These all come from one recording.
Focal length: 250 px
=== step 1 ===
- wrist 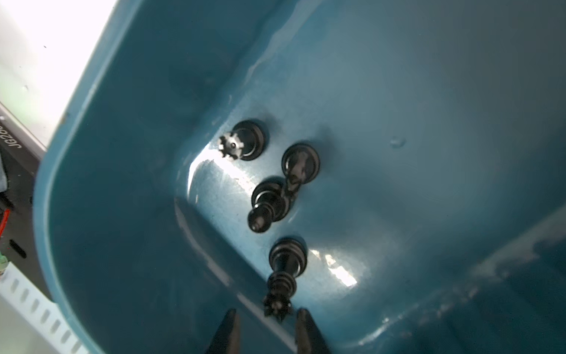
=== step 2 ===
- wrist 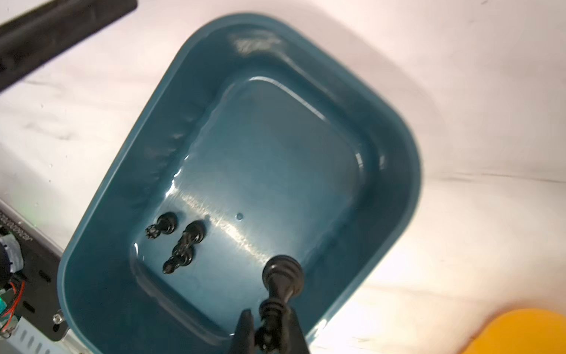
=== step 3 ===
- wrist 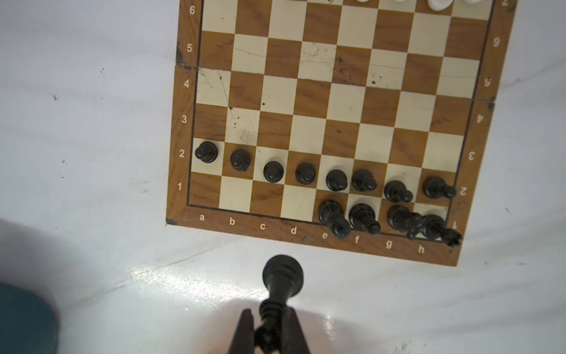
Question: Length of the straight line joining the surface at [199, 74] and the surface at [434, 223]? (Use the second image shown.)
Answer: ~20.9 centimeters.

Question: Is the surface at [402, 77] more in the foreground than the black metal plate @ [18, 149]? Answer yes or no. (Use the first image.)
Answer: Yes.

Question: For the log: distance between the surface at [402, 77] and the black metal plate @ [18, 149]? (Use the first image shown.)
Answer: ~21.7 centimeters.

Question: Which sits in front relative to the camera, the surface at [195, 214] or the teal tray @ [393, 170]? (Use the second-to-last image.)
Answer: The teal tray @ [393, 170].

